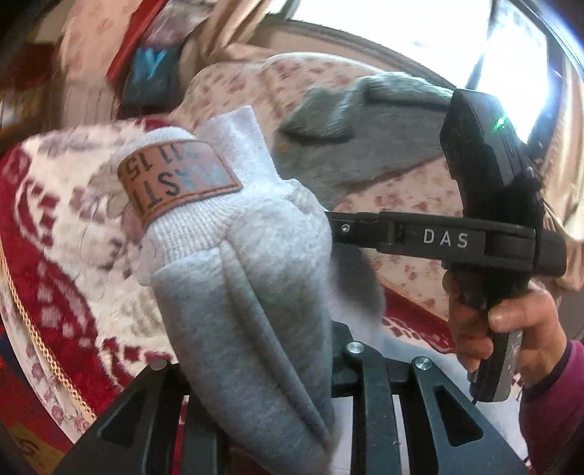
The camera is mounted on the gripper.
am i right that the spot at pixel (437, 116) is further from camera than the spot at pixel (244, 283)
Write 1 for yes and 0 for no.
1
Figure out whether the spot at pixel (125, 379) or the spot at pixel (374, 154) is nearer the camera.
The spot at pixel (125, 379)
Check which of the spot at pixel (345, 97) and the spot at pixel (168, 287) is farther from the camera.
The spot at pixel (345, 97)
